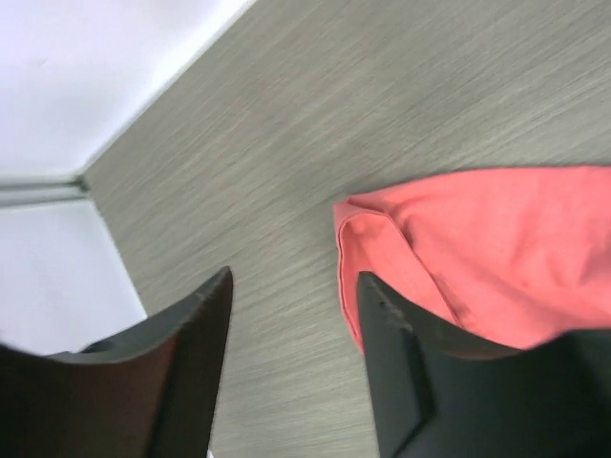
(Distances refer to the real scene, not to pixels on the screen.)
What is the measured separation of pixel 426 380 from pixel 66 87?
40.9 cm

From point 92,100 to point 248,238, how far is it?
0.711ft

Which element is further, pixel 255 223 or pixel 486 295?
pixel 255 223

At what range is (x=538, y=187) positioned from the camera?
253 mm

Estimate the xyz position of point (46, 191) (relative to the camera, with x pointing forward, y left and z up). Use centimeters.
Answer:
(47.7, 33.4, 5.1)

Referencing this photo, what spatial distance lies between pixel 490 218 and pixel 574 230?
0.052 m

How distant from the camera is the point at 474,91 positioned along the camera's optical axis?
26.3 centimetres

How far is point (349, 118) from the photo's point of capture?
307mm

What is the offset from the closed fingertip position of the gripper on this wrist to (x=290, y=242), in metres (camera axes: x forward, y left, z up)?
(0.204, 0.011, 0.007)

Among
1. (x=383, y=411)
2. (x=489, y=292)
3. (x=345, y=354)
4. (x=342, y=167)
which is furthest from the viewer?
(x=345, y=354)

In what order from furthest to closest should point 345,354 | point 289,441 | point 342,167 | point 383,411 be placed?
1. point 289,441
2. point 345,354
3. point 342,167
4. point 383,411

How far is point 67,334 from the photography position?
439mm

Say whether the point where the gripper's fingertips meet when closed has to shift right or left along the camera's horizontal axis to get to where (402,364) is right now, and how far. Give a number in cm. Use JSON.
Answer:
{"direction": "right", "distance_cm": 2.4}

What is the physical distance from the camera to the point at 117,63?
0.351 meters

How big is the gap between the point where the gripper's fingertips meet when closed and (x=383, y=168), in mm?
179

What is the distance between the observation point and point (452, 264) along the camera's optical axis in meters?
0.286

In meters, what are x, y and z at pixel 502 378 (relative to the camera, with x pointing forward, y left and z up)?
(0.046, -0.025, -0.018)

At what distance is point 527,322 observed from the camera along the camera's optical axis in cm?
25.4

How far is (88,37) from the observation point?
30.8cm

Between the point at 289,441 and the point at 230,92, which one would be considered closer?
the point at 230,92

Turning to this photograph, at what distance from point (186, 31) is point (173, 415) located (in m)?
0.369

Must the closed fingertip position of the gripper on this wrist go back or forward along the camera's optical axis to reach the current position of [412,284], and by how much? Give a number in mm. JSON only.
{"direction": "forward", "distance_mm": 143}

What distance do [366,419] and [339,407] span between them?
1.07 inches

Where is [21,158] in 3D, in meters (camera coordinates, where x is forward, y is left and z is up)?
(0.420, 0.323, 0.082)

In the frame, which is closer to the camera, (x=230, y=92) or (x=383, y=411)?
(x=383, y=411)

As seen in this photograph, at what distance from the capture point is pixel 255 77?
0.341 metres

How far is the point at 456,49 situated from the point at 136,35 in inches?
10.64
